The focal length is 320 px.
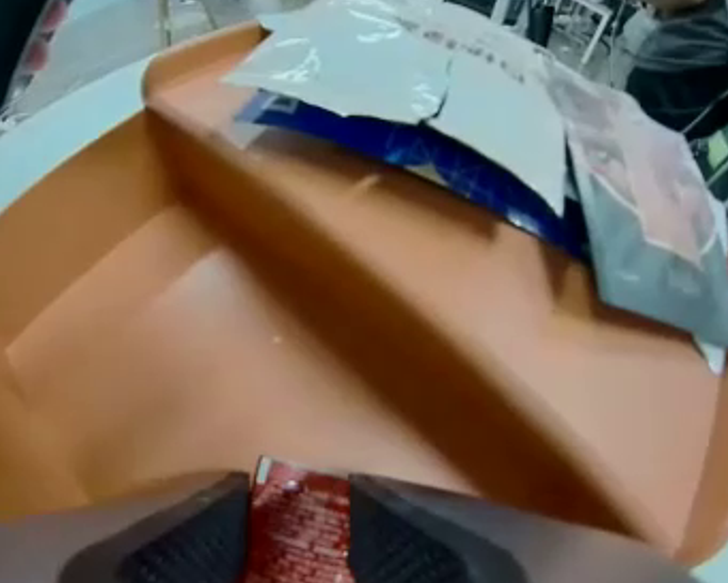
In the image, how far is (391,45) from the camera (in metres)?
0.09

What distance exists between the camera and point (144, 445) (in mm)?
95

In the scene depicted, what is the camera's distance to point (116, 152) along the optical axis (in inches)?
4.00

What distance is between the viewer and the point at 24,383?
9.1 cm

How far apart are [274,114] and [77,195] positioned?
8.9cm

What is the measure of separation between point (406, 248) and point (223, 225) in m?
0.09

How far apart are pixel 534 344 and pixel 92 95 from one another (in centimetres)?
38.2

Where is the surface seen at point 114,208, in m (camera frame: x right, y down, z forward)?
(-0.109, -0.040, 0.115)

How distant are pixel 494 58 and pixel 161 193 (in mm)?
147

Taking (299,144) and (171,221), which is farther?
(171,221)

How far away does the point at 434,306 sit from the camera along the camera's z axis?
0.247 ft

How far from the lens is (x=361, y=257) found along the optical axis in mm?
79

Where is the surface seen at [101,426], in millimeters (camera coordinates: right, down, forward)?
(-101, 53, 94)

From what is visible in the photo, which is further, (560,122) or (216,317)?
(216,317)

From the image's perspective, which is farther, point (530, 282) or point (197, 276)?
point (197, 276)

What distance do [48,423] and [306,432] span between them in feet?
0.36

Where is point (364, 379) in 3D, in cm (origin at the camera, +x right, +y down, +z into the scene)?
(0.0, 3.2, 11.7)

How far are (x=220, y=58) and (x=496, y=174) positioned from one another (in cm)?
11.8

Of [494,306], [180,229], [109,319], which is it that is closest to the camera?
[494,306]

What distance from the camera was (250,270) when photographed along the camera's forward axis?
0.13 m

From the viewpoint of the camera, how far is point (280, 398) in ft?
0.37

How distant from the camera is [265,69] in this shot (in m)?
0.07

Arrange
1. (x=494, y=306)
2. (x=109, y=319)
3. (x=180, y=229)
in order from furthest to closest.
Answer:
(x=180, y=229)
(x=109, y=319)
(x=494, y=306)
